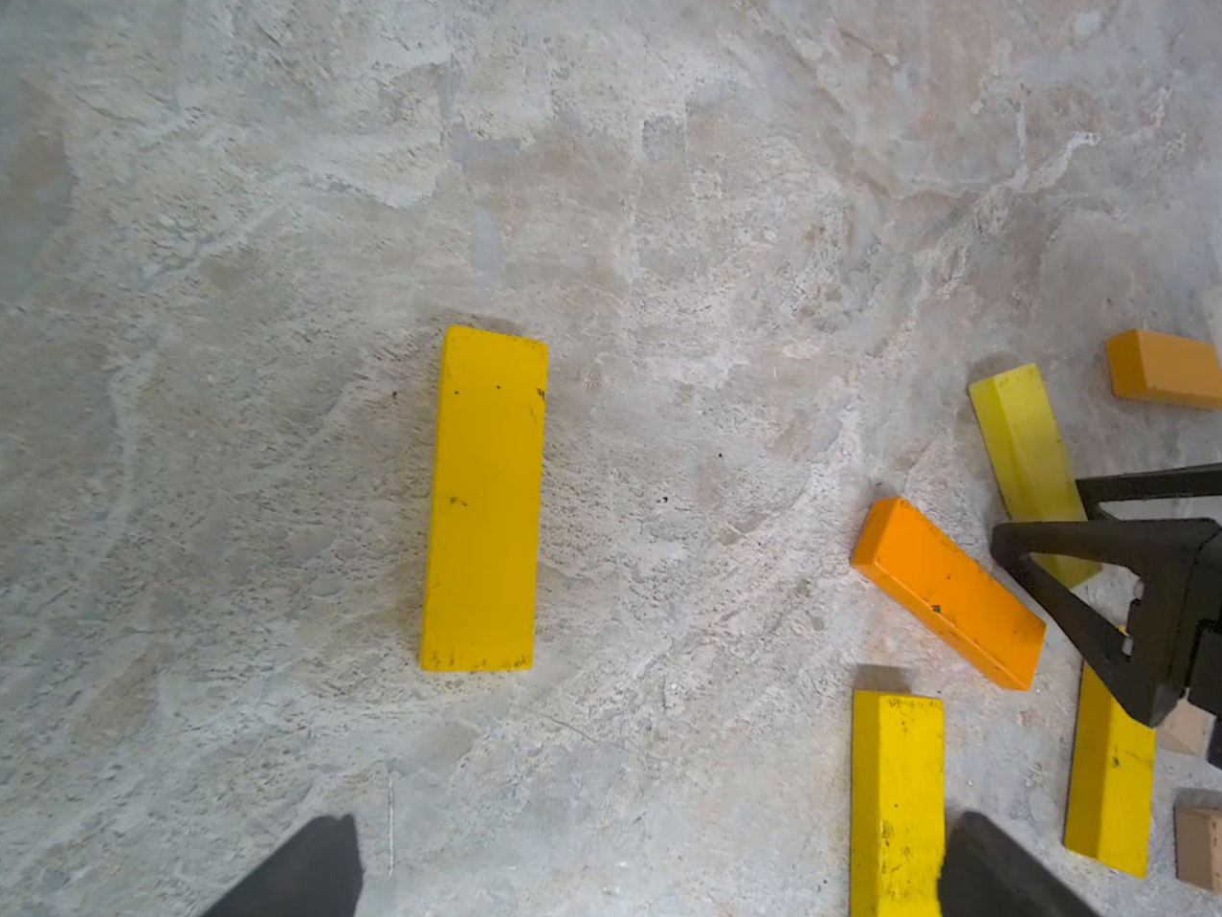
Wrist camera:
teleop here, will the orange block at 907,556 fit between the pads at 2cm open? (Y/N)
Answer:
N
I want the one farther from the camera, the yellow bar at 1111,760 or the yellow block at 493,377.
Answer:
the yellow bar
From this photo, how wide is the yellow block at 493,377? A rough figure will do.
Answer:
3cm
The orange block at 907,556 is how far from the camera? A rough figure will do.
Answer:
23cm
